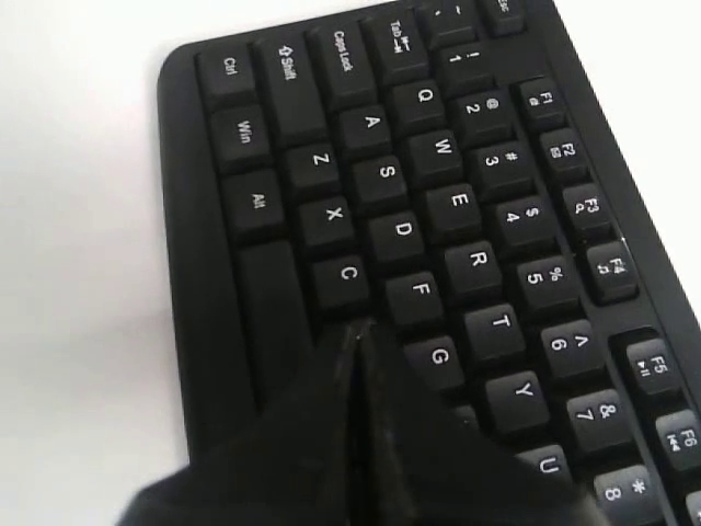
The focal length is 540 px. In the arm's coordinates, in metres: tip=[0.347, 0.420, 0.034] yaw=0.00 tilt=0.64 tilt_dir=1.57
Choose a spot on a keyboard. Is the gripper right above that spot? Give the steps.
Keyboard: at (402, 163)
Going straight down, the gripper lands at: (353, 393)
Error right in the image ≈ 0.014 m
Error up in the image ≈ 0.069 m
Image right, in the arm's axes = (cos(yaw), sin(yaw)) = (cos(0.00), sin(0.00)) = (1.000, 0.000)
Image up, in the arm's axes = (-sin(yaw), cos(yaw)) = (0.000, 1.000)
Move = error right × image right + error up × image up = 0.014 × (1.000, 0.000) + 0.069 × (0.000, 1.000) = (0.014, 0.069) m
Goal = tip + move = (0.347, 0.420) + (0.014, 0.069) = (0.361, 0.489) m
Length of the move = √(0.014² + 0.069²) = 0.070 m
Lined up (within 0.02 m)? 0.070 ≥ 0.02, so no
